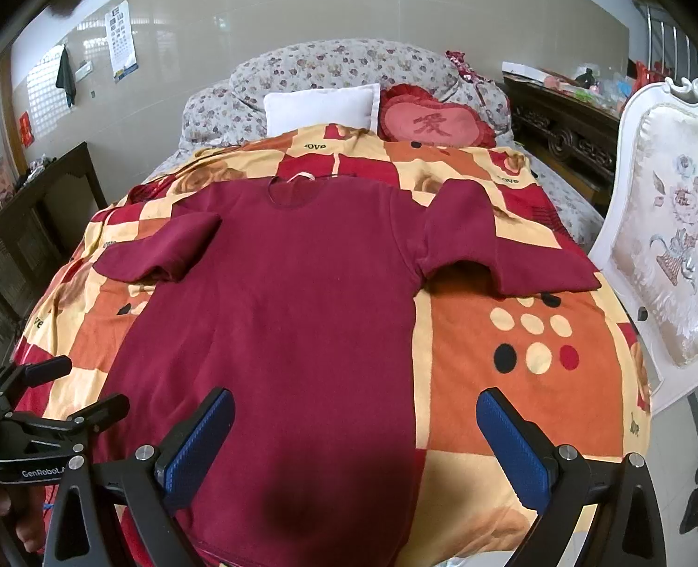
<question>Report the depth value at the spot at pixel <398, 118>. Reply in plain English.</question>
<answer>The distance from the camera to the spot at pixel <398, 118> is 87.3cm.</answer>
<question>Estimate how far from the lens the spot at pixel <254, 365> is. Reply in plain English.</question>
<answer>The spot at pixel <254, 365> lies at roughly 26.1cm from the camera.</answer>
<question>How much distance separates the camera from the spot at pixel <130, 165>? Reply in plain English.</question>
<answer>The spot at pixel <130, 165> has a depth from the camera of 123.7cm.</answer>
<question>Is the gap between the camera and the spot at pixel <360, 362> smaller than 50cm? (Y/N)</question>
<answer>Y</answer>
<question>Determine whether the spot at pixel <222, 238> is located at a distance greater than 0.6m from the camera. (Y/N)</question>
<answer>N</answer>
